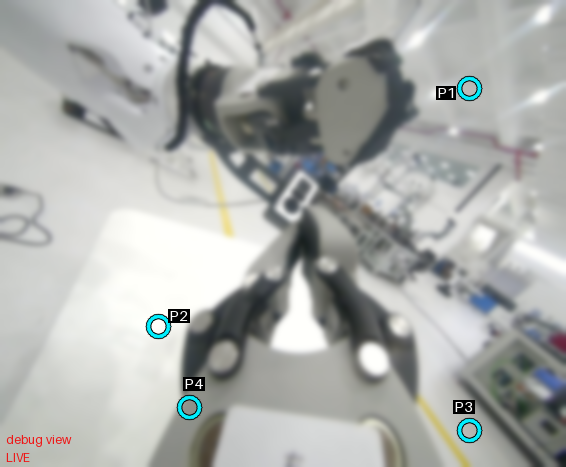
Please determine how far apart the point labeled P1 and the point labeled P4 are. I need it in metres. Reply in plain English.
Straight-line distance, the point labeled P1 to the point labeled P4: 7.205 meters.

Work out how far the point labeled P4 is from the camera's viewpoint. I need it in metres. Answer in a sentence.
The distance from the camera to the point labeled P4 is 0.049 meters.

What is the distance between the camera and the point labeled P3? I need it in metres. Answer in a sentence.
The point labeled P3 has a depth from the camera of 1.763 meters.

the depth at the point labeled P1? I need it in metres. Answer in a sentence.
The camera is separated from the point labeled P1 by 4.881 meters.

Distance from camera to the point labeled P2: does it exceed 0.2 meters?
Yes.

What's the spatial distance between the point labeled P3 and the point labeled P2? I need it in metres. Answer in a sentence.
In the real scene, the point labeled P3 and the point labeled P2 are separated by 2.857 meters, point to point.

